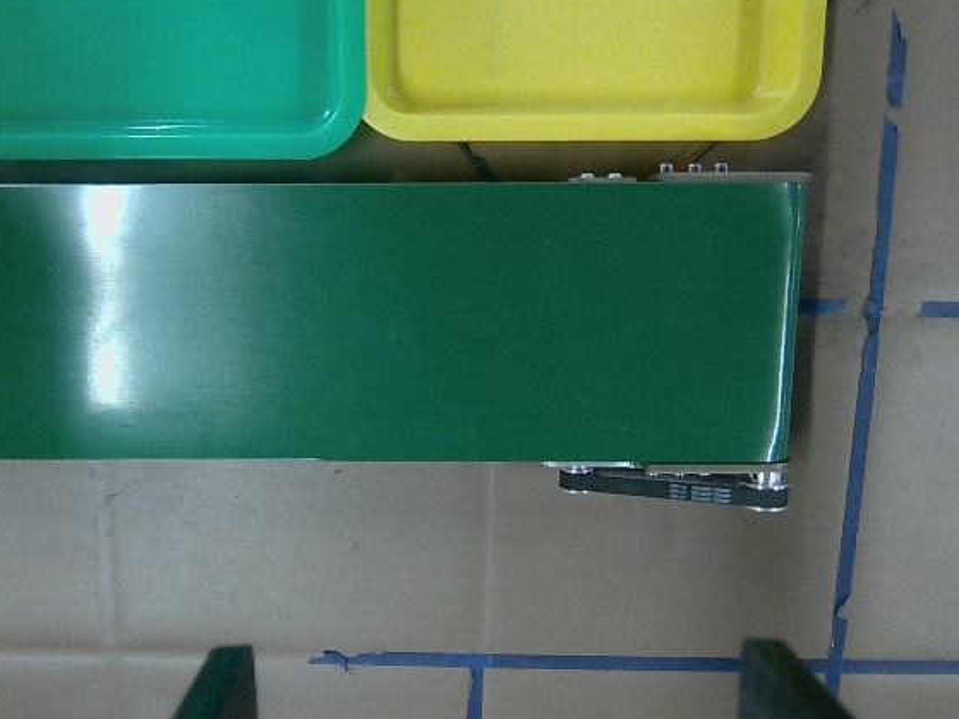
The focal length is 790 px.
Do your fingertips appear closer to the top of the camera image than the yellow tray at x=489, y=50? No.
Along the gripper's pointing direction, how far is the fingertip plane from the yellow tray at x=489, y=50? Roughly 32.3 cm.
